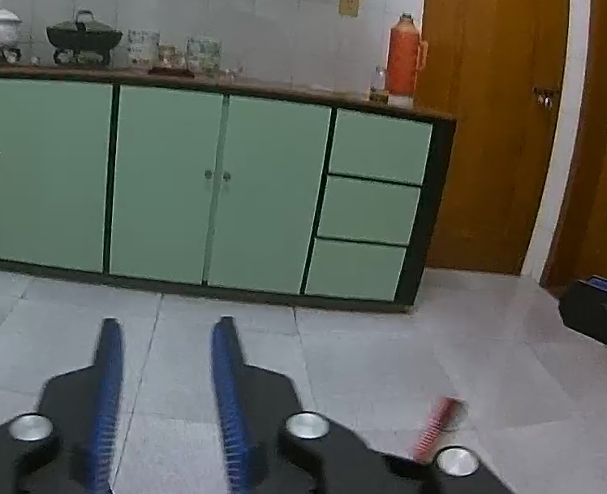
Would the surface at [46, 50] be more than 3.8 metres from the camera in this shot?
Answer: No
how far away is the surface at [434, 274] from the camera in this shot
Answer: 2.47 metres
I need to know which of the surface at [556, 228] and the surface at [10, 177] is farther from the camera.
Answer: The surface at [556, 228]
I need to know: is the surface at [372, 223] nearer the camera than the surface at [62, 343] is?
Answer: No
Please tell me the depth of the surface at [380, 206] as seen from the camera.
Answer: 1.79 metres
